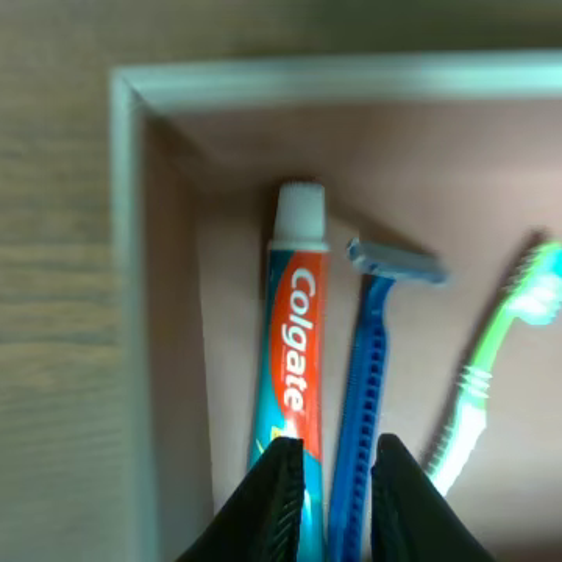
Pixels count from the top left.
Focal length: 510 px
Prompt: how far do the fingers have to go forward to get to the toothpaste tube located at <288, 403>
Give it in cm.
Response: 6.4cm.

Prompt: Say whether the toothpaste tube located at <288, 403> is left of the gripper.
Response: Yes.

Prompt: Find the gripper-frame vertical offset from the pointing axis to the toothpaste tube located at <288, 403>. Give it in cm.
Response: Down: 3.9cm.

